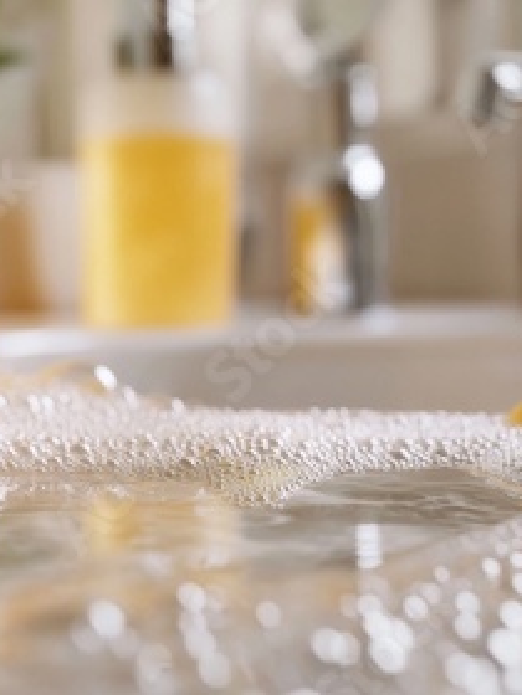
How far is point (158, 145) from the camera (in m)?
0.851
